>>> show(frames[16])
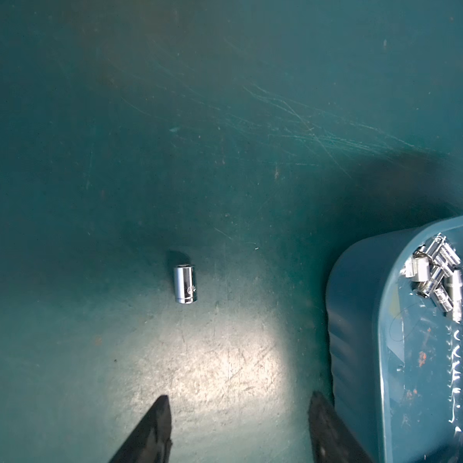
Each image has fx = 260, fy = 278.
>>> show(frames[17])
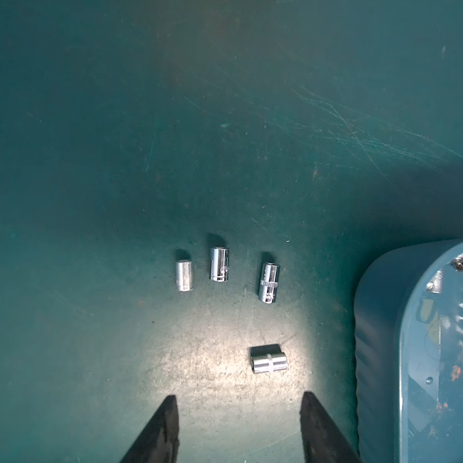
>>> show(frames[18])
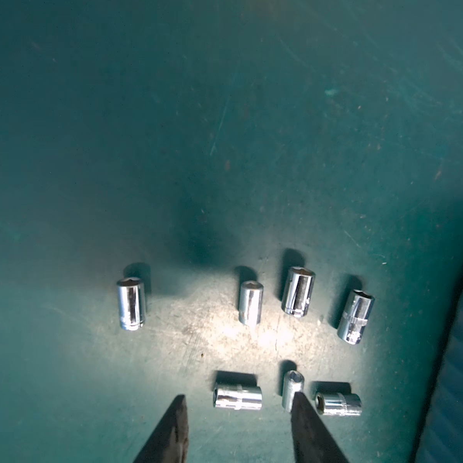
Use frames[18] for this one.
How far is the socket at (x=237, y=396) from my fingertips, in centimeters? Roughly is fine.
The gap is 6 centimetres.

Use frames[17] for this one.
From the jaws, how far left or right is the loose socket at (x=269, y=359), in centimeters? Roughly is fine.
Approximately 2 centimetres to the right.

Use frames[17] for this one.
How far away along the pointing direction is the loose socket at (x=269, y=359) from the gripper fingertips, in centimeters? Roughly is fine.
7 centimetres.

